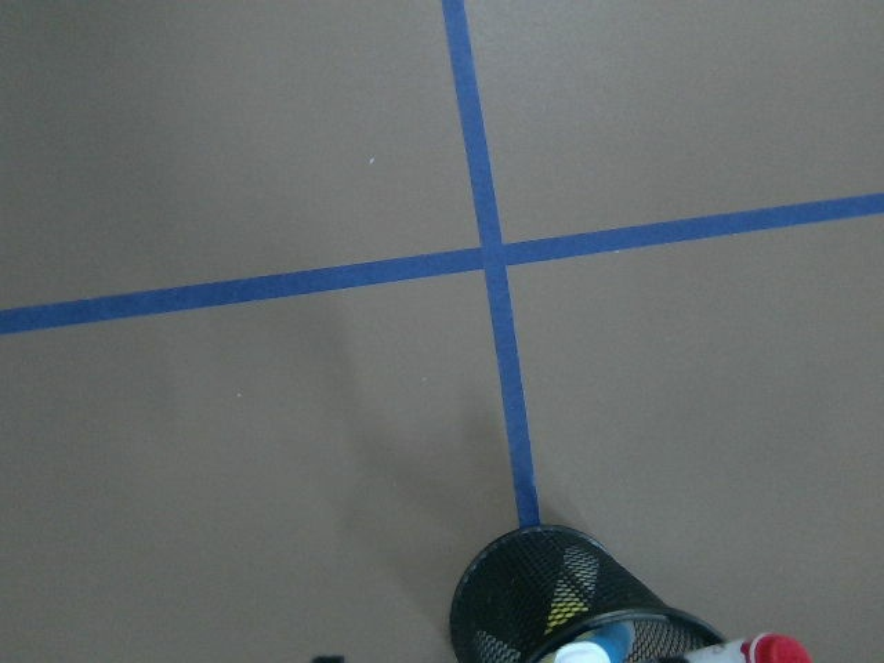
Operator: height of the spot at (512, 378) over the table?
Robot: About 0.000 meters.
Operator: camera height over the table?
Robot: About 0.283 meters.
